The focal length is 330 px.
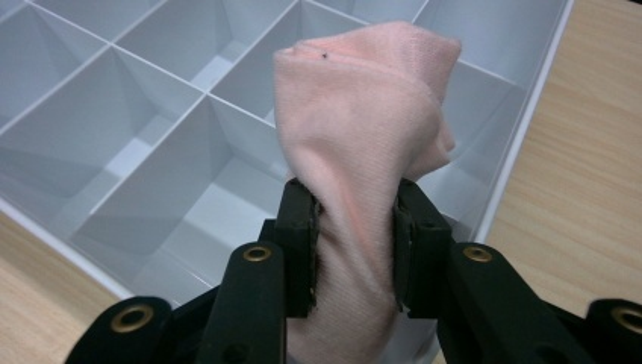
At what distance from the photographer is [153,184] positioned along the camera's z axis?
0.15 metres

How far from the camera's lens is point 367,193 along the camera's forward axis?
8.5cm

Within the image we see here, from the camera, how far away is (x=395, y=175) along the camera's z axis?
86mm

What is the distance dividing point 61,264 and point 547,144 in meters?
0.29

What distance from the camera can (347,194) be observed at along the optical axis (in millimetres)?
87

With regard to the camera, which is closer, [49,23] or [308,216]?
[308,216]

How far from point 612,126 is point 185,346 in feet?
0.92

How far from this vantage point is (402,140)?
0.272 ft

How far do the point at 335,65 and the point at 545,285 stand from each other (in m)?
0.17

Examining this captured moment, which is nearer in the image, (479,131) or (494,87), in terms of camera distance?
(494,87)

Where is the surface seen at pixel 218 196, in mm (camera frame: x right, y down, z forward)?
(-58, 8, 189)

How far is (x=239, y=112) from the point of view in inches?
5.74

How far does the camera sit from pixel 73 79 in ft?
0.50

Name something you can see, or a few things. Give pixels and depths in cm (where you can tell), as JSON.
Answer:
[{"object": "rolled pink cloth", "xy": [364, 137], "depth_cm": 8.2}, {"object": "white divided tray", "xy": [491, 129]}]

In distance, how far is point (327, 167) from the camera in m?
0.09

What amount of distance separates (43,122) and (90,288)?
8.4 cm

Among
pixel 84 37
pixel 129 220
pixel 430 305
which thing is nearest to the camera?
pixel 430 305

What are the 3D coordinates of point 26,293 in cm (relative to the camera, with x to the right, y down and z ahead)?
(-14.9, 5.6, 16.5)
